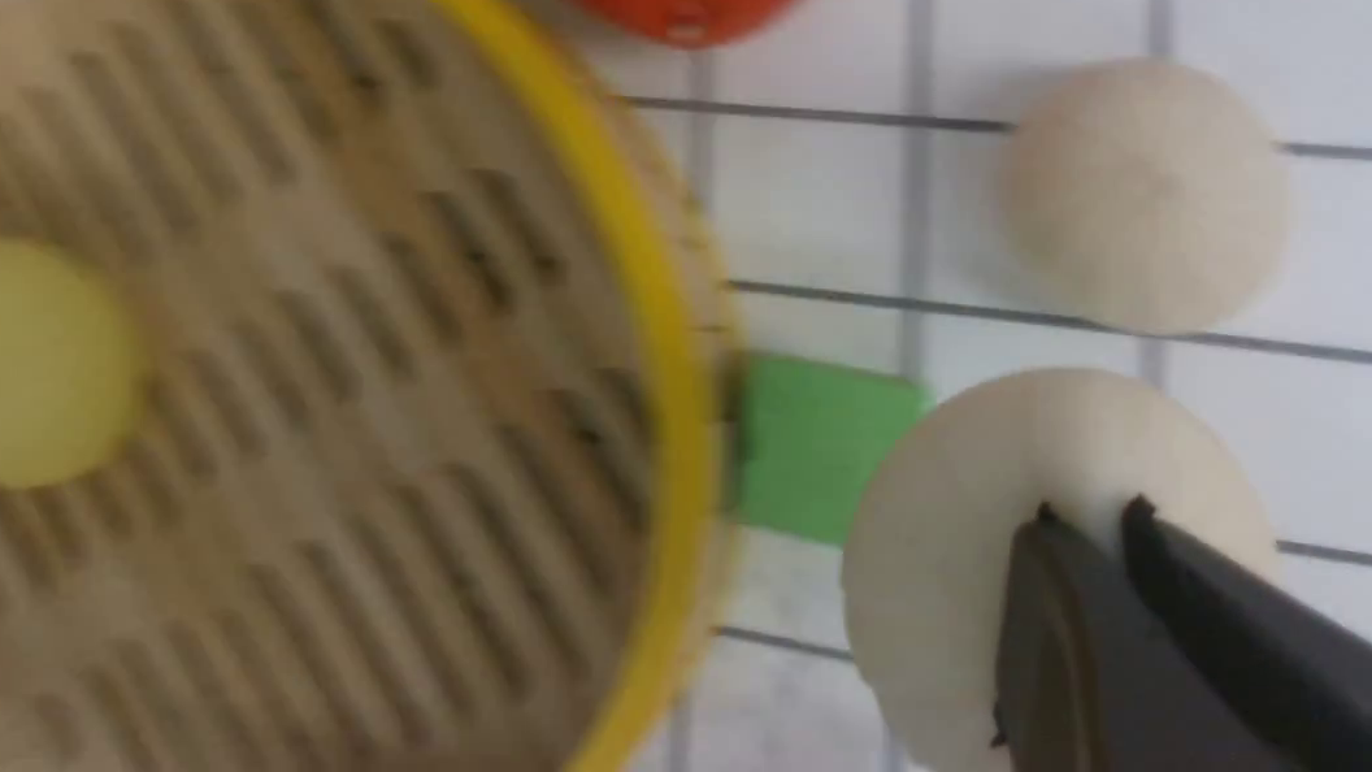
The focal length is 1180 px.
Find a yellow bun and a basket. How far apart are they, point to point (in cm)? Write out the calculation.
Yellow bun: pixel (12, 358), depth: about 25.6 cm
Basket: pixel (144, 65), depth: about 28.8 cm
Gap in the image plane: about 7.2 cm
Depth gap = 28.8 - 25.6 = 3.2 cm
Straight-line distance = sqrt(gap in the image plane^2 + depth gap^2) = sqrt(7.2^2 + 3.2^2) = 7.9 cm
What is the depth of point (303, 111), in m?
0.28
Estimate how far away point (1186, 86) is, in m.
0.23
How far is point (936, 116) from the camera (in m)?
0.27
